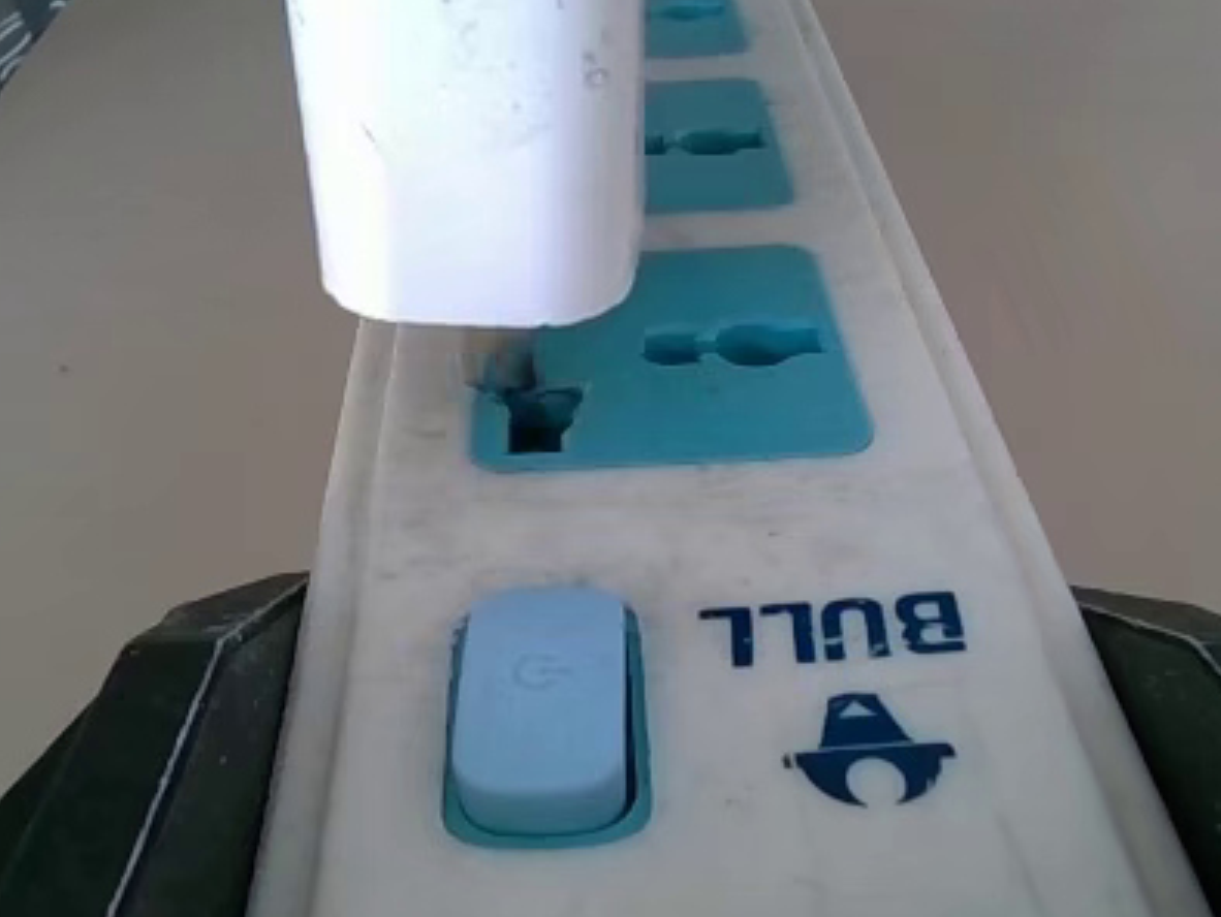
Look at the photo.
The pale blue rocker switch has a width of 1cm.
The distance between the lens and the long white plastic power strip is 8cm.
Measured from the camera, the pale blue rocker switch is 8cm away.
